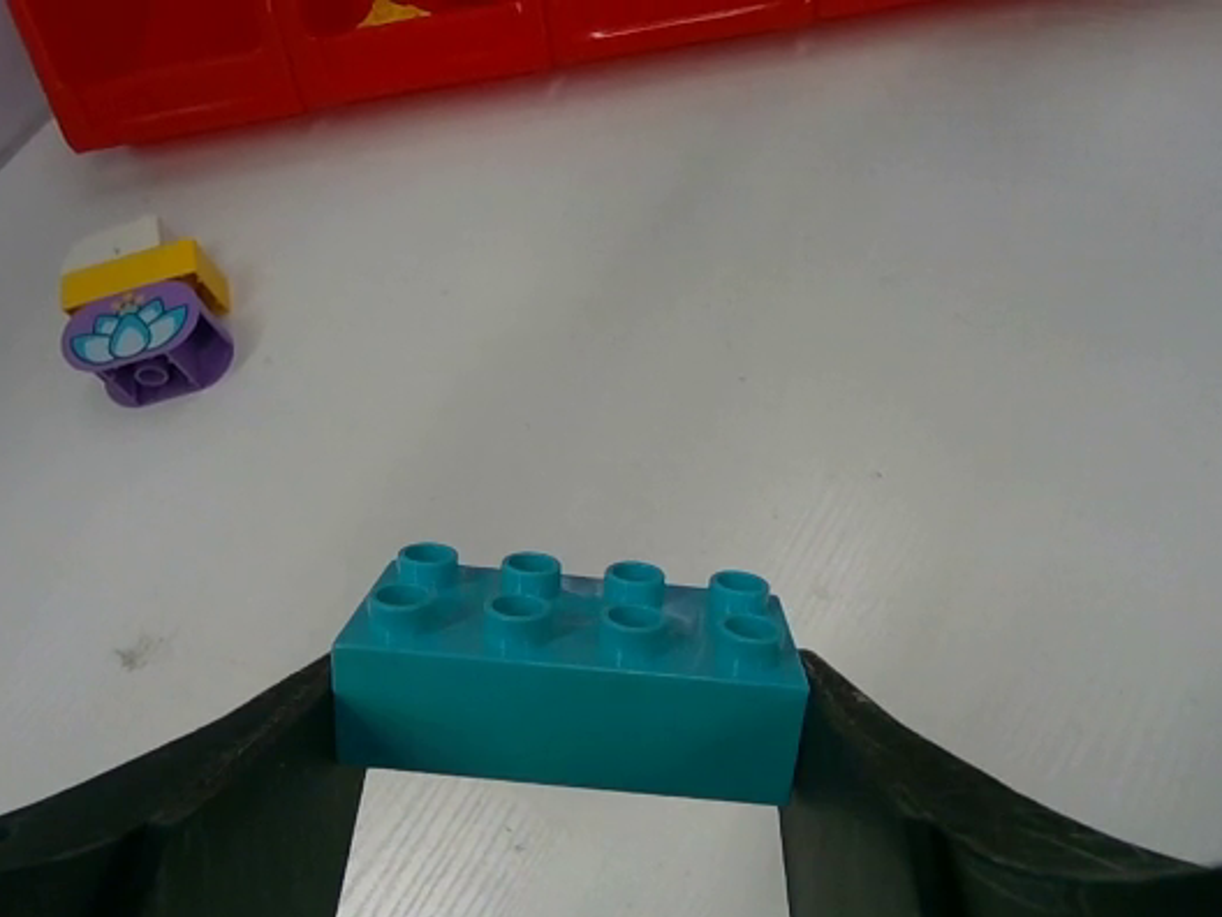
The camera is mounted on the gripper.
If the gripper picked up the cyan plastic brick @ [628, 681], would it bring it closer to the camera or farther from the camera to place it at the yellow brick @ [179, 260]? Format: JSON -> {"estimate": "farther"}
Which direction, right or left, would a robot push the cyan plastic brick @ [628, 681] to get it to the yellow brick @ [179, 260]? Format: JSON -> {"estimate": "left"}
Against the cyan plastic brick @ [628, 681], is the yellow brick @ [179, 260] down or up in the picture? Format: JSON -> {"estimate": "up"}
